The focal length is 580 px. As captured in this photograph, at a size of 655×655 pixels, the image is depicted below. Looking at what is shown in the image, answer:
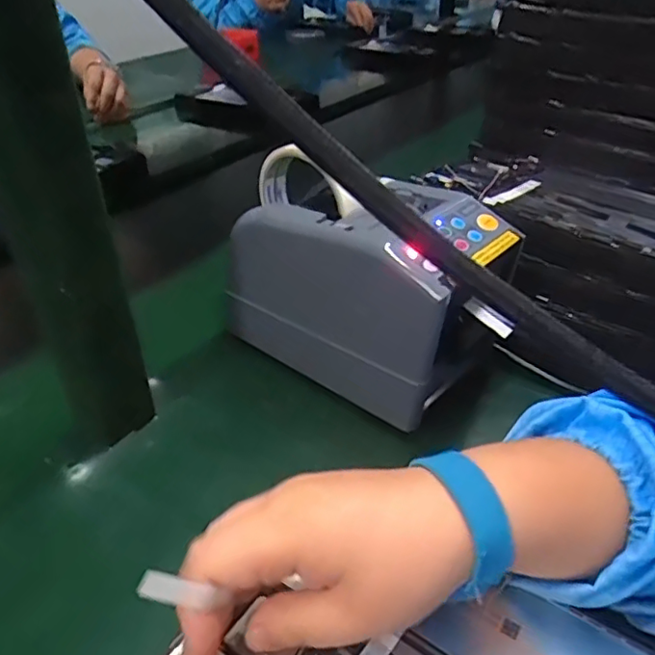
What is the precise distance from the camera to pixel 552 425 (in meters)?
0.297

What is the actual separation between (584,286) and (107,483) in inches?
13.90

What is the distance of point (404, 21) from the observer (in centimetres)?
224.7

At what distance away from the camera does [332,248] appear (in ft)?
1.197

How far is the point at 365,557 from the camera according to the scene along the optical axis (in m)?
0.211

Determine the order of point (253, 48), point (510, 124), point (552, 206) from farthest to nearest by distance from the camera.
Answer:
1. point (253, 48)
2. point (510, 124)
3. point (552, 206)

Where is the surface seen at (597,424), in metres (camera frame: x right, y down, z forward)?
(0.131, 0.047, 0.282)

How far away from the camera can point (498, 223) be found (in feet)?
1.261

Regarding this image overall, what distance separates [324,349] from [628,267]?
0.220m

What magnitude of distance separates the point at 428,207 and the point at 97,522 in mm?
291

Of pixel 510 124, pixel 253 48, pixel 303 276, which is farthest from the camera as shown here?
pixel 253 48

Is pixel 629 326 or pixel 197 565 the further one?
pixel 629 326

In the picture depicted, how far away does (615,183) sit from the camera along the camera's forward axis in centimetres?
54.8

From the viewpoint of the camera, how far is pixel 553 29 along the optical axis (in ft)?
2.017

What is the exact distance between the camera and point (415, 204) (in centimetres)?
41.2

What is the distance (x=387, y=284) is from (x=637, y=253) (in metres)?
0.186

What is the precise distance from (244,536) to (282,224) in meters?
0.230

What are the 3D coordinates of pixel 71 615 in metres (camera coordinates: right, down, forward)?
(-0.129, 0.146, 0.299)

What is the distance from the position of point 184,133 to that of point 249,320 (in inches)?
29.10

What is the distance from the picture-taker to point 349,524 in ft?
0.702

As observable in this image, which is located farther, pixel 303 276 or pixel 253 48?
pixel 253 48

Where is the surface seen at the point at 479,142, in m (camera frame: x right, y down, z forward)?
(0.174, -0.212, 0.661)

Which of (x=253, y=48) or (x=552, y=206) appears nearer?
(x=552, y=206)
